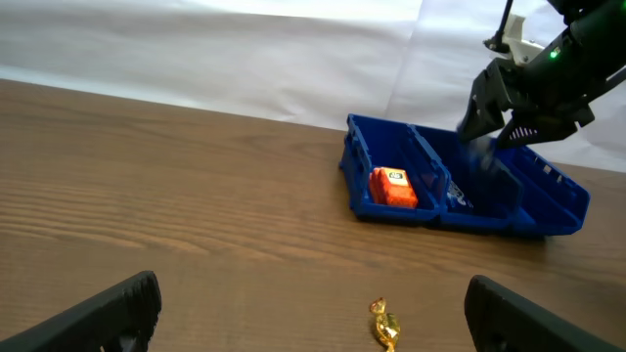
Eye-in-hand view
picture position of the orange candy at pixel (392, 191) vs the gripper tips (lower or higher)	higher
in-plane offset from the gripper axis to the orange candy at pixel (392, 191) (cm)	8.8 to the right and 11.5 down
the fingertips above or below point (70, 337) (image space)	above
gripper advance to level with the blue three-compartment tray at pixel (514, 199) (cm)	28.4
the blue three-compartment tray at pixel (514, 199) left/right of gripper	right
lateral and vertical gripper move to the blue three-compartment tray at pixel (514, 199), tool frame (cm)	24.1 to the right and 12.7 down
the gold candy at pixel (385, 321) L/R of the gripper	right
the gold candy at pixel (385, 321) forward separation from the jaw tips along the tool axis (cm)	12.2
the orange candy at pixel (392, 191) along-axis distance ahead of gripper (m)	0.275
